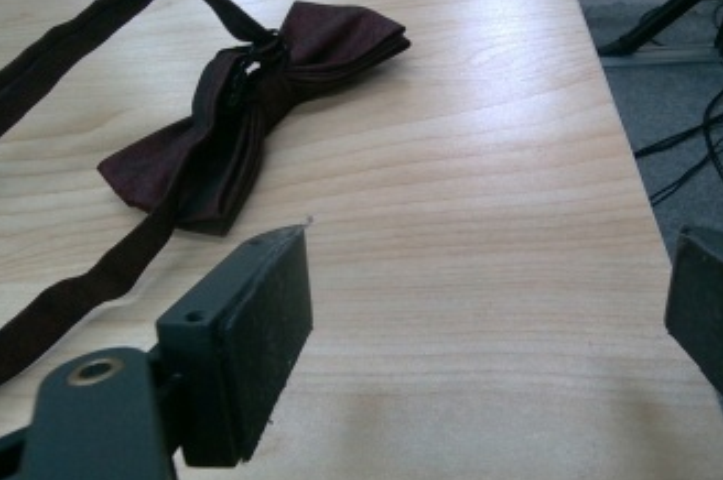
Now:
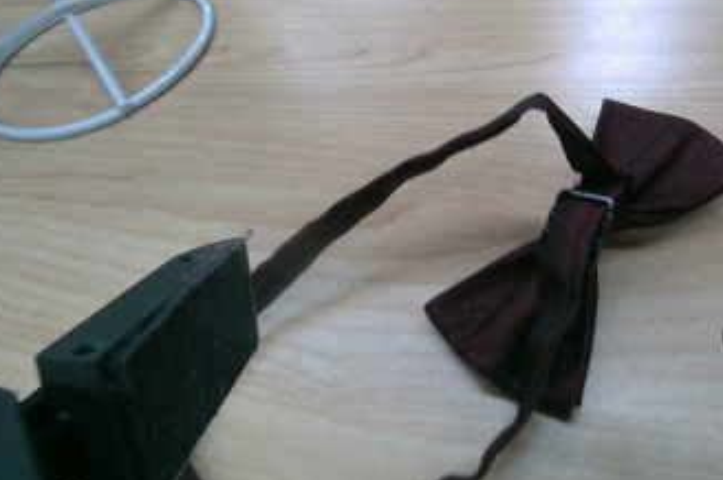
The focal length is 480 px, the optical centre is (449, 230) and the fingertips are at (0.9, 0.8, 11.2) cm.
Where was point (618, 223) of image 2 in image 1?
[289, 86]
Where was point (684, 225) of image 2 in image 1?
[363, 90]
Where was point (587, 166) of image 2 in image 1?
[250, 36]
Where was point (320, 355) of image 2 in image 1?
out of view
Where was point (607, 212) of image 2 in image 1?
[247, 57]
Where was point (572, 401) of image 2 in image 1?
[224, 222]
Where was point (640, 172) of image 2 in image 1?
[310, 44]
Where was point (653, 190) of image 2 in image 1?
[324, 58]
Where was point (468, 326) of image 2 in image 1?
[136, 179]
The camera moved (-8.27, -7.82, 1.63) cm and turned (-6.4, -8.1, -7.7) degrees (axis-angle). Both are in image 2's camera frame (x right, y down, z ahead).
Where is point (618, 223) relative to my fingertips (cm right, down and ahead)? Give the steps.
Same point in image 1: (289, 86)
Lens distortion: small
Corrected for the turn = (289, 86) rotated by (6.4, 8.1, 7.7) degrees = (380, 15)
Shift in x = 380 − 618 = -238 px
Pixels from centre = 380 − 449 = -69 px
Depth = (focal length × move right − pixels from centre × move ahead) ÷ shift = (480 × (-8.27) − (-69) × 1.63) ÷ (-238) = (-3969.6 − (-112.47)) ÷ (-238) = -3857.13 ÷ (-238) = 16.2 cm
Right of the camera = (x − centre x) × depth ÷ focal length = (618 − 449) × 16.2 ÷ 480 = 5.7 cm
Down from the camera = (y − centre y) × depth ÷ focal length = (223 − 230) × 16.2 ÷ 480 = -0.2 cm
From the fingertips = (right, down, depth) − fingertips = (5.7, -0.2, 16.2) − (0.9, 0.8, 11.2) = (4.8, -1.0, 5.0) cm
Between the fingers? no
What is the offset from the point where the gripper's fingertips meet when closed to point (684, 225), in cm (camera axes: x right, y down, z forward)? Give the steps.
Same point in image 1: (363, 90)
Lens distortion: small
Corrected for the turn = (363, 90) rotated by (6.4, 8.1, 7.7) degrees = (453, 26)
Shift in x = 453 − 684 = -231 px
Pixels from centre = 453 − 449 = 4 px
Depth = (focal length × move right − pixels from centre × move ahead) ÷ shift = (480 × (-8.27) − 4 × 1.63) ÷ (-231) = (-3969.6 − 6.52) ÷ (-231) = -3976.12 ÷ (-231) = 17.2 cm
Right of the camera = (x − centre x) × depth ÷ focal length = (684 − 449) × 17.2 ÷ 480 = 8.4 cm
Down from the camera = (y − centre y) × depth ÷ focal length = (225 − 230) × 17.2 ÷ 480 = -0.2 cm
From the fingertips = (right, down, depth) − fingertips = (8.4, -0.2, 17.2) − (0.9, 0.8, 11.2) = (7.5, -1.0, 6.0) cm
Between the fingers? no
